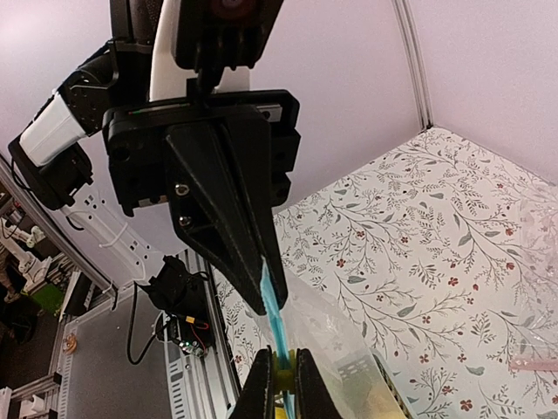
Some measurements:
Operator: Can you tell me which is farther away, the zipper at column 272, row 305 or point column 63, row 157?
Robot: point column 63, row 157
